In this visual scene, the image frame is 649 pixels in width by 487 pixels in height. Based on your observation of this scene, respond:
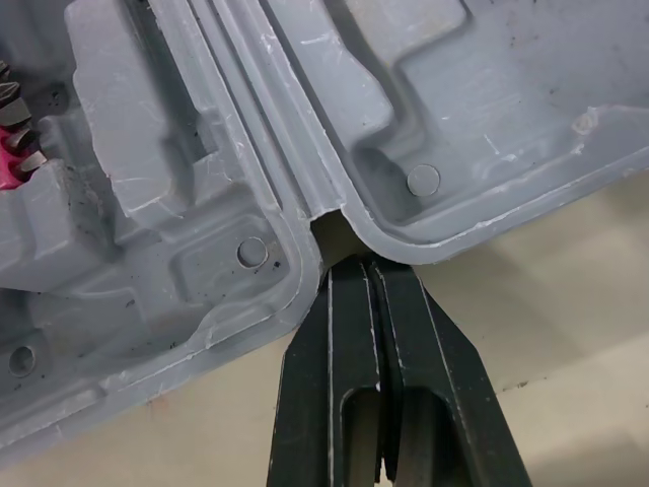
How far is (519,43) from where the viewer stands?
0.310ft

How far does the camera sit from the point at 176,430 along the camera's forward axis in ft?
0.335

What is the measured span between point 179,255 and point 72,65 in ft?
0.206

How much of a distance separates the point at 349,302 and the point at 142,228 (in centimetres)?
6.5

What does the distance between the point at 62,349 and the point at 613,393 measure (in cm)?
14.3

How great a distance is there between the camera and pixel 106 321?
10.9 cm

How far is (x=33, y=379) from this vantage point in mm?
108

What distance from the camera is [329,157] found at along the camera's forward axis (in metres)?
0.083

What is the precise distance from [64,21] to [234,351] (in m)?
0.106

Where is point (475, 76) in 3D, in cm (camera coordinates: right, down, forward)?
(3.7, -4.0, 9.6)

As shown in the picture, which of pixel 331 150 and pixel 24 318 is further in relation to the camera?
pixel 24 318

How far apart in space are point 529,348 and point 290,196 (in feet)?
0.223

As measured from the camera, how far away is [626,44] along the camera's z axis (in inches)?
3.50

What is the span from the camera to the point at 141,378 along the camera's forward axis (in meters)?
0.083

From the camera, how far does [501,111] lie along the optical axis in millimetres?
94

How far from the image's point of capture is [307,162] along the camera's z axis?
84mm

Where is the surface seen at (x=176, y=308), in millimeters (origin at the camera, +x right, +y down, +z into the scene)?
(-39, 17, 104)

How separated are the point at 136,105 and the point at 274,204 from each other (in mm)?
51

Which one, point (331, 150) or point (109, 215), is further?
point (109, 215)

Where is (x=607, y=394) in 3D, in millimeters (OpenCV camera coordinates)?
(67, 36, 93)
